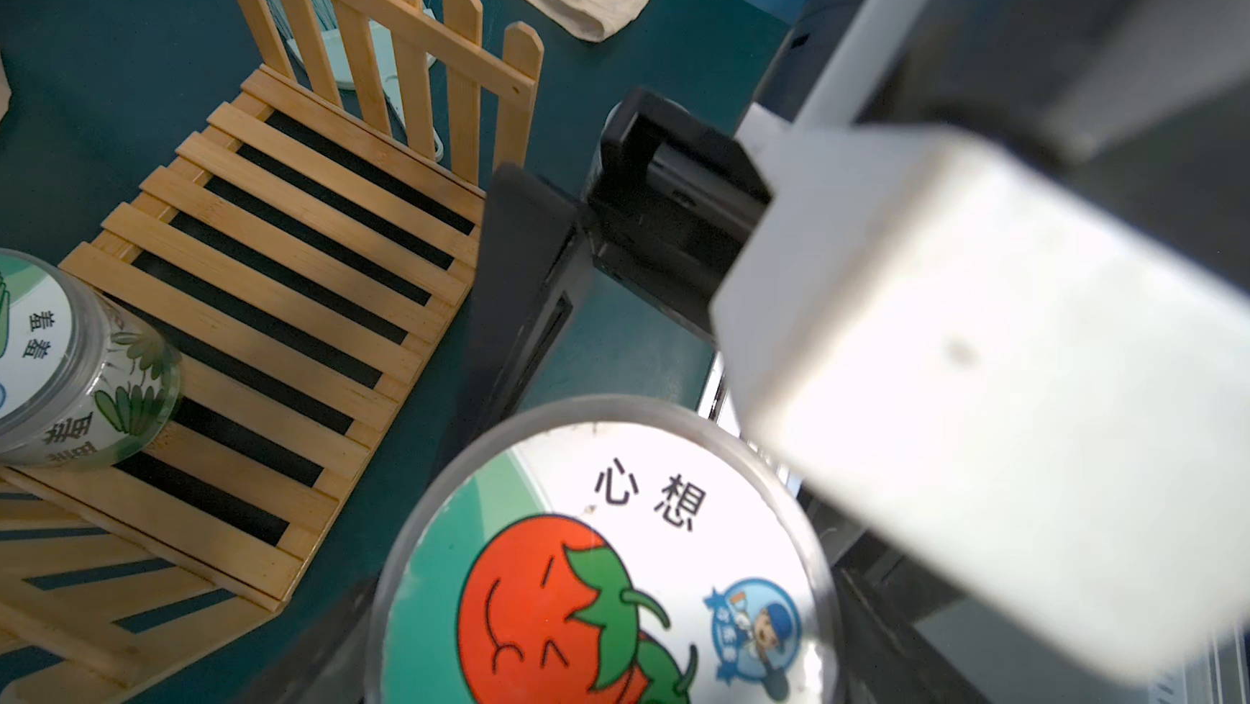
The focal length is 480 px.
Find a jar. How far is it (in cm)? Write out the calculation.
Location: (55, 381)
Endpoints: (54, 268), (54, 466)
Apparent size = 466 − 268 = 198 px
Physical size ≈ 8.7 cm
Distance from the camera = focal length × physical size ÷ apparent size = 480 × 8.7 ÷ 198 = 21.1 cm
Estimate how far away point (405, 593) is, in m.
0.07
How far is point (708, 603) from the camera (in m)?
0.08
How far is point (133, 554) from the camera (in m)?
0.24
